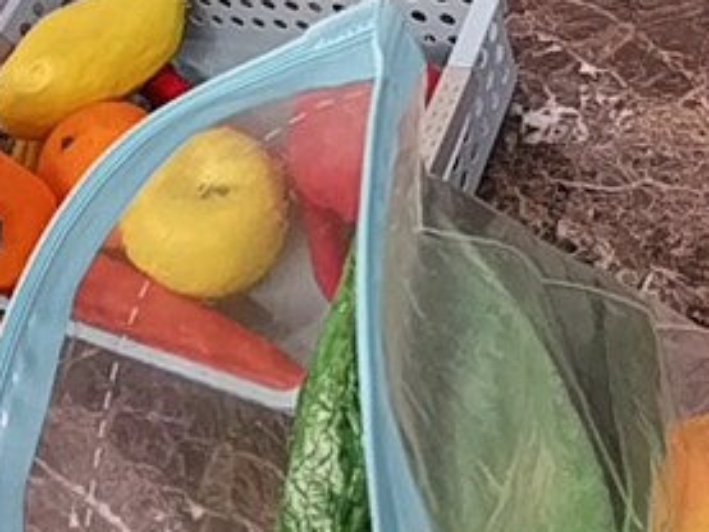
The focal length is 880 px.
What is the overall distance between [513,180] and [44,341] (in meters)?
0.282

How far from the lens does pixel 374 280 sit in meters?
0.103

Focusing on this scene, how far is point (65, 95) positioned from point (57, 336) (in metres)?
0.313

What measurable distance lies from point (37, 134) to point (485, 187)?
23.4 centimetres

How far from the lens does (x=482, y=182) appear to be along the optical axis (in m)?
0.401

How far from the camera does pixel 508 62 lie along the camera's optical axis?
0.394m

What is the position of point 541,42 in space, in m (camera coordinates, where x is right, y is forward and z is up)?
(0.093, 0.424, 0.113)

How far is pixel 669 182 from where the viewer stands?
36.6 cm

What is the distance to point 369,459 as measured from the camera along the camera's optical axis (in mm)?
93

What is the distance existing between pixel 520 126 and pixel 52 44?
0.782 feet

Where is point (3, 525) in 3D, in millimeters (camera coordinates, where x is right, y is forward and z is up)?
(-67, 152, -48)

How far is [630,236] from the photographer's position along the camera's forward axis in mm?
362

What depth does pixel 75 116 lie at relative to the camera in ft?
1.392

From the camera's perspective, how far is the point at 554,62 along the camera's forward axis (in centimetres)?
41.6

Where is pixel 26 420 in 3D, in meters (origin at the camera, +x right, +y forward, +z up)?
(-0.059, 0.147, -0.027)

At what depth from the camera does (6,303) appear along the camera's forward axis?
0.368 meters
